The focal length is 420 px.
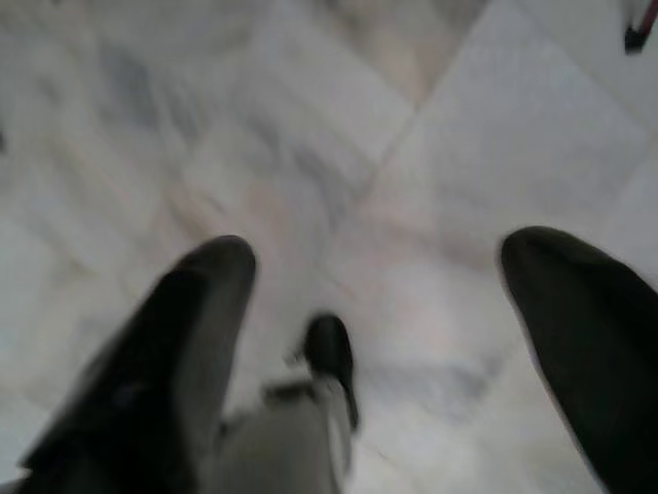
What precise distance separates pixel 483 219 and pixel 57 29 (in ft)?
2.905

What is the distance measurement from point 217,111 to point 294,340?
0.381m

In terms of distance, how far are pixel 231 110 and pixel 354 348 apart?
1.371 feet

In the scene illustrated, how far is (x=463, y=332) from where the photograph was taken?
608mm

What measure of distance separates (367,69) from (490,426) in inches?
22.32

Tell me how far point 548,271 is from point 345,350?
544 millimetres

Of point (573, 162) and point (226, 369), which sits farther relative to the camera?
point (573, 162)

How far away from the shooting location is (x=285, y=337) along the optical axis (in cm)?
64.2

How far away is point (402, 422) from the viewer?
63.2cm

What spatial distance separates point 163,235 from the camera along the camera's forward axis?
66.6cm

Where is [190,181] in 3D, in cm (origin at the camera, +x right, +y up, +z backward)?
(-22.7, 9.8, -66.1)

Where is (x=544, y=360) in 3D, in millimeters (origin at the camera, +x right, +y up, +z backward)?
(45, -25, -87)

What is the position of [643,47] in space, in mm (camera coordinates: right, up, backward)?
(439, 276, -586)

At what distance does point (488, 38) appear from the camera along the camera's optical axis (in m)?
0.609

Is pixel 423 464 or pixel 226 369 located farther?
pixel 423 464

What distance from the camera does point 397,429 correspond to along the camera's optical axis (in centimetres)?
63.3

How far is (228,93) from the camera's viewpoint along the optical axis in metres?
0.654

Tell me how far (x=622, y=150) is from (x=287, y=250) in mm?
508

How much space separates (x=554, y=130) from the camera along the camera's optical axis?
600 mm

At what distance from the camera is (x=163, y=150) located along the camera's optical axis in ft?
2.201
